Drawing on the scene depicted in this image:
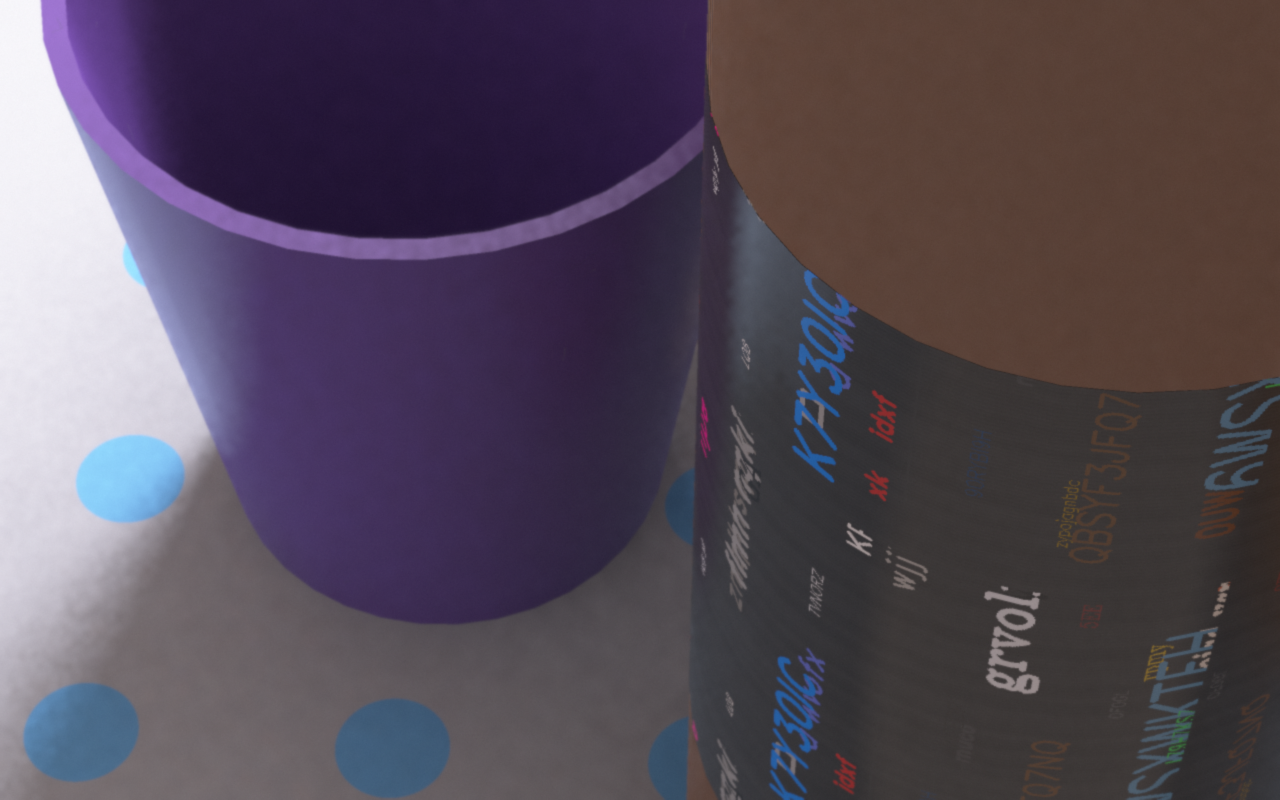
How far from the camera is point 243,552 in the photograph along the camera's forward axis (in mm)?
440

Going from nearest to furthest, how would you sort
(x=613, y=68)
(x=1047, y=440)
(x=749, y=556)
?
(x=1047, y=440) < (x=749, y=556) < (x=613, y=68)

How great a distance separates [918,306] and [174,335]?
15.2cm

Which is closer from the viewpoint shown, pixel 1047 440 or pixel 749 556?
pixel 1047 440

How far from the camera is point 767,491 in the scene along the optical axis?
31.0 cm

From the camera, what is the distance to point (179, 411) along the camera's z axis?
1.494 ft

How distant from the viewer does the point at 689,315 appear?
1.306 feet

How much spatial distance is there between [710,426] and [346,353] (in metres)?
0.06

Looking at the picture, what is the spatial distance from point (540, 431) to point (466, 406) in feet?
0.05

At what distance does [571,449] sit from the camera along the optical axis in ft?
1.31

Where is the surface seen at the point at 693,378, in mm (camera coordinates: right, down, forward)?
(8, -3, 459)

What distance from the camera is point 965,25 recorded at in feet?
0.79

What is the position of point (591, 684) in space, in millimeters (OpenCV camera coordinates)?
(-7, 39, 427)

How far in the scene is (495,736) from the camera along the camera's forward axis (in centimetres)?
42.2

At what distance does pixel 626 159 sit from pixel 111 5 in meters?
0.08

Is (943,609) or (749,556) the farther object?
(749,556)

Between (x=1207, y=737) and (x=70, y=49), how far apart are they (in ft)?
0.51

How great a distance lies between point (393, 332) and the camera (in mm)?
363

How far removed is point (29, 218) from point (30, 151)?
0.01m

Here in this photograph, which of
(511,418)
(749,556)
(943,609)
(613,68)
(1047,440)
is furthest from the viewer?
(613,68)

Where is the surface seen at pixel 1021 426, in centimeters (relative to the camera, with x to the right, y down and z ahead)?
(3.4, 0.2, 27.6)

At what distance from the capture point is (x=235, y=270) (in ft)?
1.18

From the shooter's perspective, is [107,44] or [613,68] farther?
[613,68]
